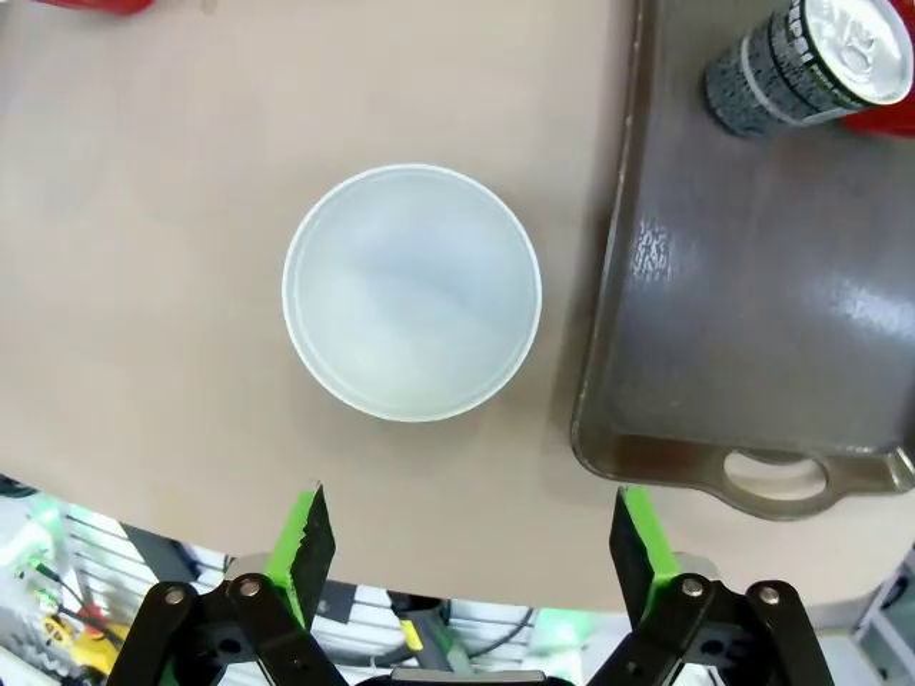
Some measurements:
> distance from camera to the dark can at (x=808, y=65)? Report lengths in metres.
0.13 metres
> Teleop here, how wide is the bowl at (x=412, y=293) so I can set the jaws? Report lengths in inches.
4 inches
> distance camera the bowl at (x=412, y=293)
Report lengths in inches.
10 inches
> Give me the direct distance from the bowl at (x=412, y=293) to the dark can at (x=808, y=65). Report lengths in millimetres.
209 millimetres
